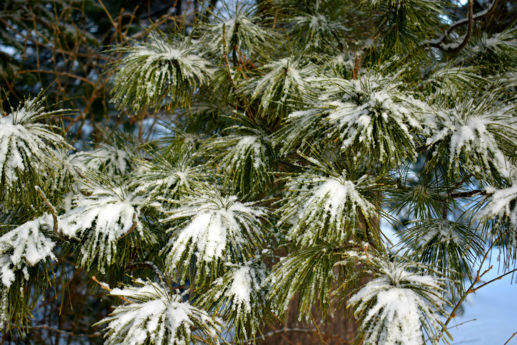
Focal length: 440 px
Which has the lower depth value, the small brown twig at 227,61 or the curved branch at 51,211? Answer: curved branch
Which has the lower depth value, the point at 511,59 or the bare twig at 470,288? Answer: bare twig at 470,288
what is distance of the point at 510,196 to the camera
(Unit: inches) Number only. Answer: 23.9
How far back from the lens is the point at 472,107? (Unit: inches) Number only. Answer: 26.2
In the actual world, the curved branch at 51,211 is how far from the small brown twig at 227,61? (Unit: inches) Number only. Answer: 15.7
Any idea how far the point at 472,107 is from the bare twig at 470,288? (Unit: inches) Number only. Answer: 10.4
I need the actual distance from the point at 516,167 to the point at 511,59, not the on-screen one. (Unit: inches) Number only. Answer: 12.1
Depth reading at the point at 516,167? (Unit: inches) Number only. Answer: 24.8
